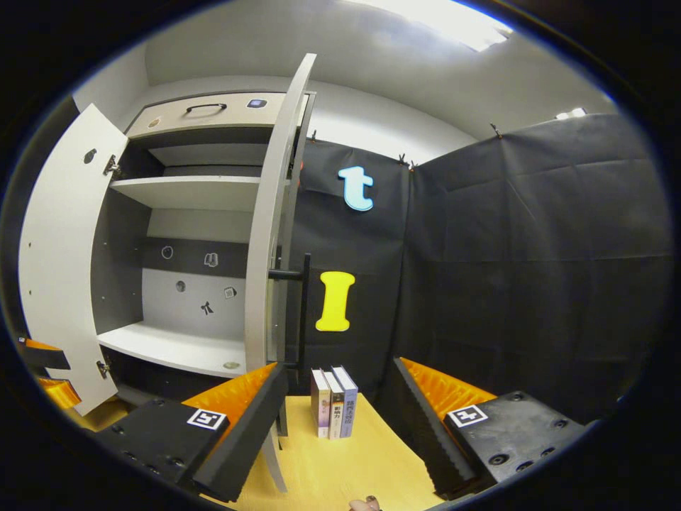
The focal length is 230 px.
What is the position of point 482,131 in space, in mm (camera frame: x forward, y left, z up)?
(1418, -1271, 1261)

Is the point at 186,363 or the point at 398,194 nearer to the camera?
the point at 186,363

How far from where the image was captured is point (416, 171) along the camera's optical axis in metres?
1.118

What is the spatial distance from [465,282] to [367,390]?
0.763m

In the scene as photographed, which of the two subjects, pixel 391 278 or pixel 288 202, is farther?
pixel 391 278

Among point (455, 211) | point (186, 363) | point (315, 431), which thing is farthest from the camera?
point (455, 211)

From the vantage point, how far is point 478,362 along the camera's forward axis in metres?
0.646

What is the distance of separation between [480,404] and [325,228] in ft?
3.021

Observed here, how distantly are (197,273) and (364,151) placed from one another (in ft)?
3.264

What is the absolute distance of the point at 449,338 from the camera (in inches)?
31.27

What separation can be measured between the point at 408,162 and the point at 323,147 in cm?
49.8

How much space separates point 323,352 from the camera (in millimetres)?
911

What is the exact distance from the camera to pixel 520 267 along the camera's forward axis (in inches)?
23.76

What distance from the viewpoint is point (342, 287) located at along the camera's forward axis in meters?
0.954

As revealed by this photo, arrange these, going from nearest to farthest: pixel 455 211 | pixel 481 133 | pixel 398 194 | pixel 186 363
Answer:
1. pixel 186 363
2. pixel 455 211
3. pixel 398 194
4. pixel 481 133

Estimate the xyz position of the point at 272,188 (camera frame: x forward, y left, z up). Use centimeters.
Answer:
(14.7, 4.8, 5.4)

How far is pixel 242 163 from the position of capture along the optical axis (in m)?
0.612

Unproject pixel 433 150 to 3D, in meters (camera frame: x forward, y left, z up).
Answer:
(1.276, -0.623, 0.800)

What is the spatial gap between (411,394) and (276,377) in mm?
81

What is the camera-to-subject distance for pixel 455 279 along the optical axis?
33.07 inches

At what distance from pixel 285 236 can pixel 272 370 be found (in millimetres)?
273

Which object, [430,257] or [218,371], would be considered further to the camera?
[430,257]

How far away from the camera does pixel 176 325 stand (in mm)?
532
